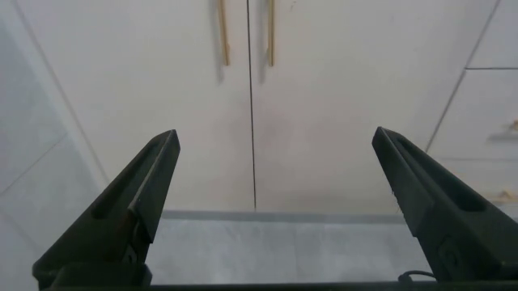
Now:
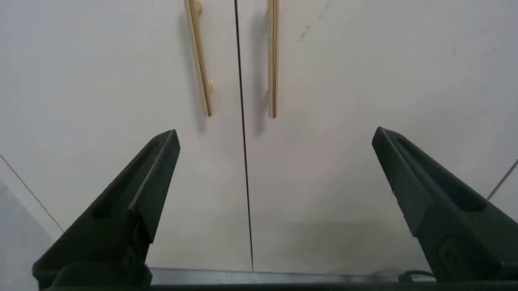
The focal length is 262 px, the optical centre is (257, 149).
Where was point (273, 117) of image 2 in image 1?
[272, 66]
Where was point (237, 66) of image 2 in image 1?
[247, 30]
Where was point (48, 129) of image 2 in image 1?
[112, 78]
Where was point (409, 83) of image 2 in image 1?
[360, 43]
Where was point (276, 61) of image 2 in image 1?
[272, 25]
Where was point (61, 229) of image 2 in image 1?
[104, 170]
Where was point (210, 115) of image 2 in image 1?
[227, 64]
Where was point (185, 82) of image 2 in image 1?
[213, 41]
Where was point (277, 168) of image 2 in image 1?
[273, 110]
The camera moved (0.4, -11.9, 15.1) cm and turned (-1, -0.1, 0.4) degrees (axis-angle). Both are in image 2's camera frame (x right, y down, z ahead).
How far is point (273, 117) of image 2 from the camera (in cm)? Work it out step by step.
Same point in image 1: (272, 66)
Lens distortion: small
Without the rotation = (272, 66) rotated by (1, 0.1, -0.4) degrees = (272, 61)
Shift in y = 61 − 117 = -56 px
Pixels from centre = 61 − 149 = -88 px
Depth = (focal length × move down − pixels from centre × move ahead) ÷ shift = (262 × (-11.9) − (-88) × 15.1) ÷ (-56) = (-3117.8 − (-1328.8)) ÷ (-56) = -1789 ÷ (-56) = 31.9 cm
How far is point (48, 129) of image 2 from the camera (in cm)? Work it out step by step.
Same point in image 1: (112, 78)
Lens distortion: small
Without the rotation = (112, 78) rotated by (1, 0.1, -0.4) degrees = (111, 74)
Shift in x = 111 − 48 = 63 px
Pixels from centre = 111 − 257 = -146 px
Depth = (focal length × move right − pixels from centre × move ahead) ÷ shift = (262 × 0.4 − (-146) × 15.1) ÷ 63 = (104.8 − (-2204.6)) ÷ 63 = 2309.4 ÷ 63 = 36.7 cm
